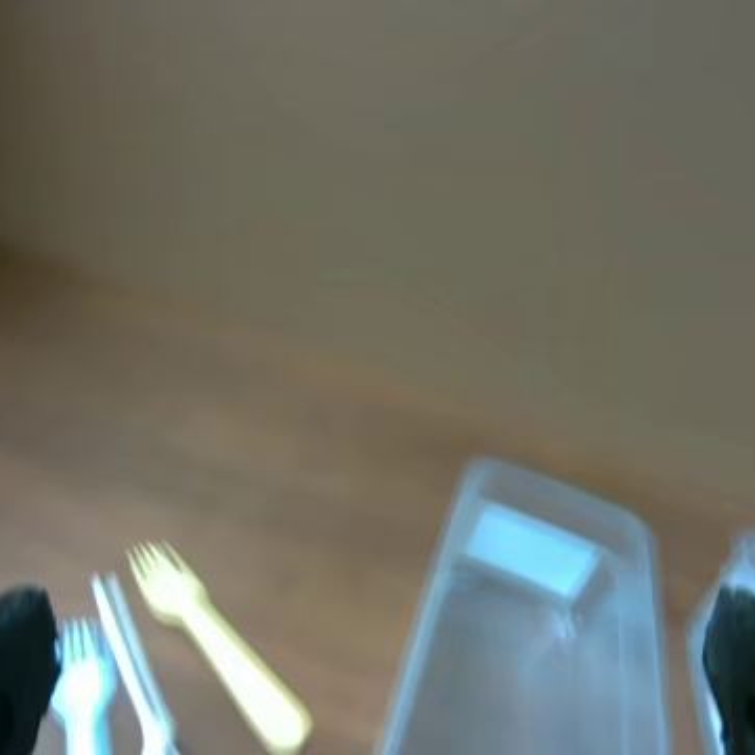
gripper-frame in-plane gripper move to the cream fork at 273,712: 2.5 inches to the left; 10.8 inches down
fingers to the container at 531,678 forward along the approach axis: 10.0 inches
the cream fork at 273,712 approach depth from fingertips: 7.8 inches
the container at 531,678 L/R of the gripper: right
